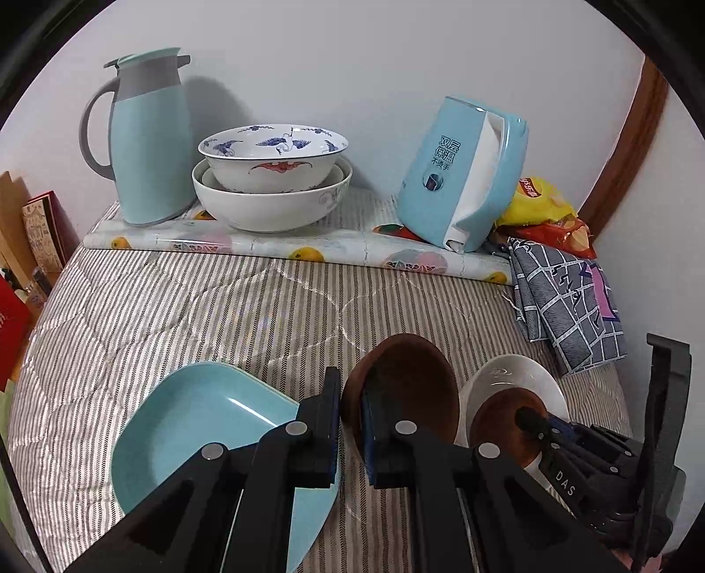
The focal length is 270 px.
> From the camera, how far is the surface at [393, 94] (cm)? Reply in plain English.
From the viewpoint of this photo, the surface at [393, 94] is 30.6 cm away.
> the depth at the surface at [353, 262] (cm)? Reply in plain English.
The range from the camera to the surface at [353, 262] is 29.6 cm.
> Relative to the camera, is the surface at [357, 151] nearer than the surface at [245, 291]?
Nope.
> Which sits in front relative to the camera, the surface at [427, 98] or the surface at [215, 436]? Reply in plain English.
Between the surface at [427, 98] and the surface at [215, 436], the one more in the foreground is the surface at [215, 436].
